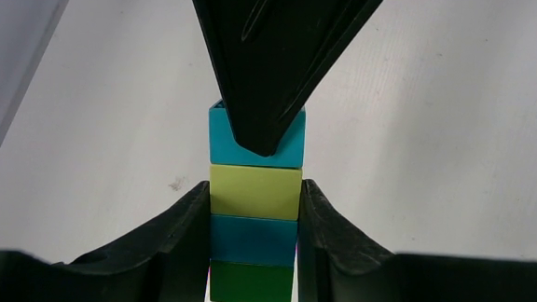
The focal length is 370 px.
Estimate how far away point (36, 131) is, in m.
0.459
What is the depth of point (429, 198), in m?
0.336
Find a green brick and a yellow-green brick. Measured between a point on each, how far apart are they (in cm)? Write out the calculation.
Green brick: pixel (262, 286), depth ≈ 13.6 cm
Yellow-green brick: pixel (264, 193), depth ≈ 12.5 cm
Gap across the image ≈ 3.7 cm
Depth gap = 13.6 - 12.5 = 1.1 cm
Straight-line distance = √(gap across the image² + depth gap²) = √(3.7² + 1.1²) = 3.9 cm
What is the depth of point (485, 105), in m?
0.341
